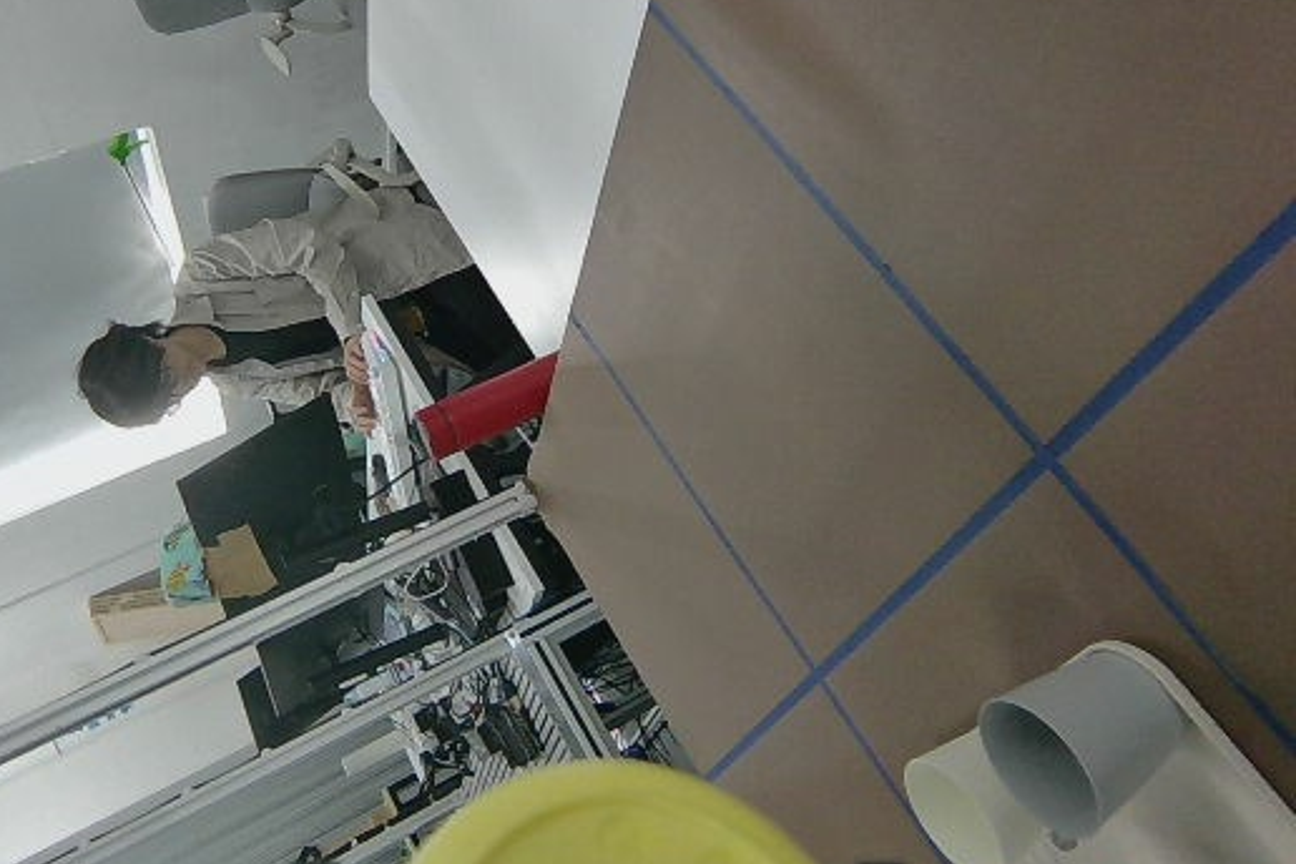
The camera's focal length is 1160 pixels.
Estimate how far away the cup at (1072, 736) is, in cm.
62.5
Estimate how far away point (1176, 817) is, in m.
0.646
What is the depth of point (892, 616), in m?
0.837
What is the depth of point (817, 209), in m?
0.744
